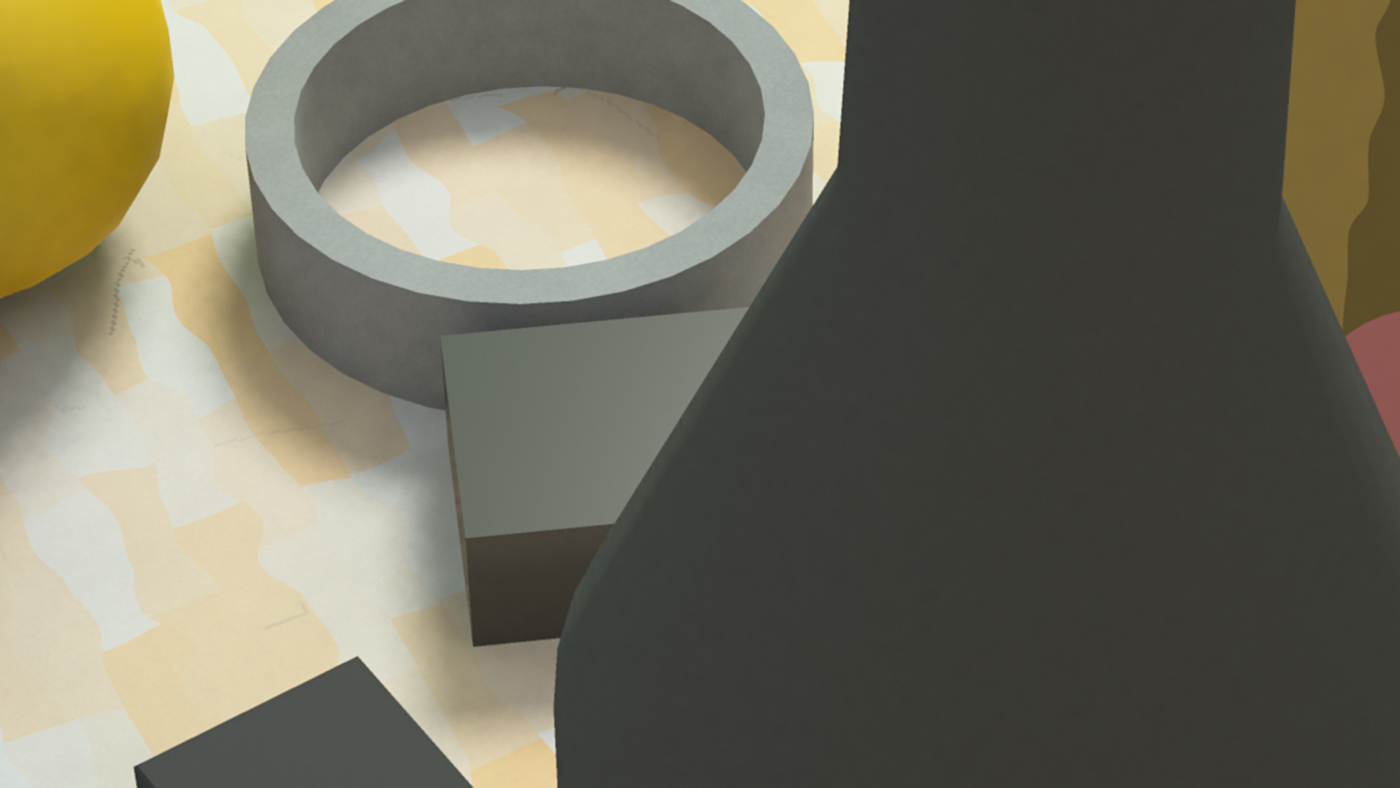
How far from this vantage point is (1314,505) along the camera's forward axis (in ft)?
0.92

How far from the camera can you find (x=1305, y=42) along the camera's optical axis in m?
1.27

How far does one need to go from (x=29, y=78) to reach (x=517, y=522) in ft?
0.34

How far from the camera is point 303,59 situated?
63.9cm

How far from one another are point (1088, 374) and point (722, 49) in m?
0.38

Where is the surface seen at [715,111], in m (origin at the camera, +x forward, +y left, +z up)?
(0.657, -0.003, 0.048)

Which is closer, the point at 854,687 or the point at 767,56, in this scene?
the point at 854,687

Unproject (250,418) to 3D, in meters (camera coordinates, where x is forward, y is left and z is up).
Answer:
(0.611, 0.071, -0.004)

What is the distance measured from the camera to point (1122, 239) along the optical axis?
26.3cm

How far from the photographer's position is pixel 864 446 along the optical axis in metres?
0.28

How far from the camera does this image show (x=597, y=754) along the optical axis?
0.996 ft

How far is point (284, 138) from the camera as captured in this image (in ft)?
2.05

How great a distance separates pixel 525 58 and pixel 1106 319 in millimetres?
408

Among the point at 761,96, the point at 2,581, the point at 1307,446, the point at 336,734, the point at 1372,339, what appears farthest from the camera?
the point at 761,96

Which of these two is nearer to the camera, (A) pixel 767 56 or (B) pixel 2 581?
(B) pixel 2 581

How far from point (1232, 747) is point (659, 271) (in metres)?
0.32

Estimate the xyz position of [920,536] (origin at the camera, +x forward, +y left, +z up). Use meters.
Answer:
(0.276, -0.016, -0.010)

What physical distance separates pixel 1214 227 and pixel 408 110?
411 mm

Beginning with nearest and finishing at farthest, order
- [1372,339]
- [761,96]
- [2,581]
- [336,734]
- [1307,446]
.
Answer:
[1307,446] < [1372,339] < [336,734] < [2,581] < [761,96]

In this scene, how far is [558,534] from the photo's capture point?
0.56 meters

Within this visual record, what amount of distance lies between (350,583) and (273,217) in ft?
0.21

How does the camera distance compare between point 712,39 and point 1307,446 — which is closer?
point 1307,446

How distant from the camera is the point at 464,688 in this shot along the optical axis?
56.8 cm
